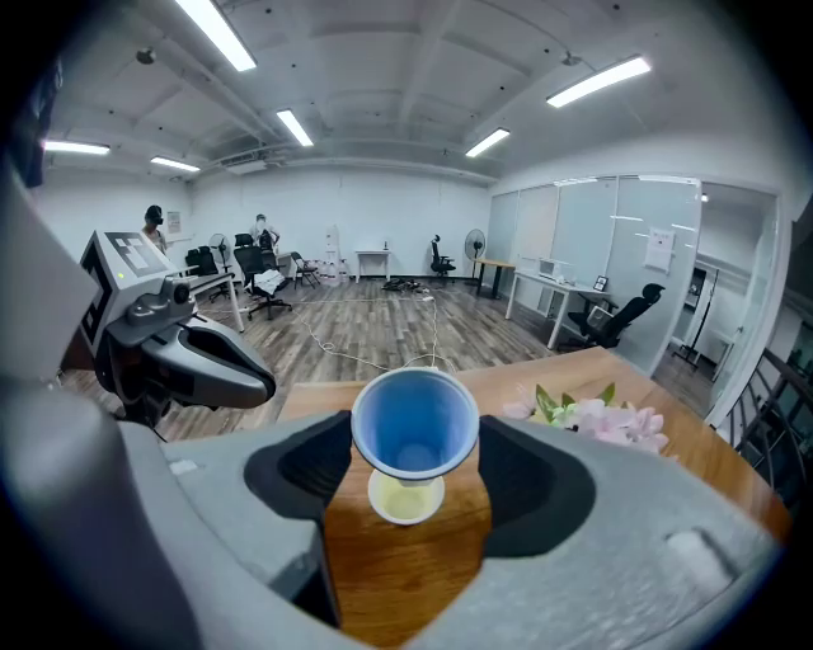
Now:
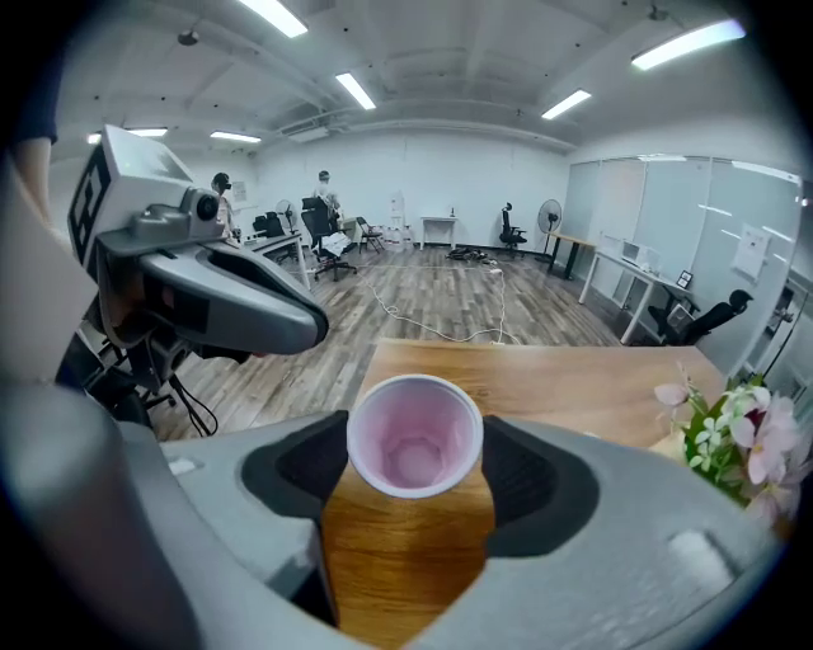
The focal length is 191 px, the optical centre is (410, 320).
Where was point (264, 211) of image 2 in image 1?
[197, 245]
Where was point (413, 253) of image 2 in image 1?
[349, 286]
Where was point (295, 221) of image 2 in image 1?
[228, 256]
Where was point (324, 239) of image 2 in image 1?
[257, 277]
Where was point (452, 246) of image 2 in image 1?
[387, 278]
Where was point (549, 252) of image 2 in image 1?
[476, 276]
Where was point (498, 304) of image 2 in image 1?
[430, 329]
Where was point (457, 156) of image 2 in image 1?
[389, 193]
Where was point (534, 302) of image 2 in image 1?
[464, 324]
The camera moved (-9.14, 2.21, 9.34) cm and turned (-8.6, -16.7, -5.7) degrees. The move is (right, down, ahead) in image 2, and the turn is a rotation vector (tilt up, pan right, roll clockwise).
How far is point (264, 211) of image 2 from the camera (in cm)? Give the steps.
Same point in image 1: (197, 245)
Lens distortion: too large to triangulate
Estimated depth ~ 457.3 cm
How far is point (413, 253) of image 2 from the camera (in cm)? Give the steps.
Same point in image 1: (349, 286)
Lens distortion: small
Without the rotation = (349, 286) rotated by (8.6, 16.7, 5.7) degrees = (410, 254)
Parallax in x = 410 - 413 = -3 px, too small to triangulate
Estimated depth ~ 412.1 cm
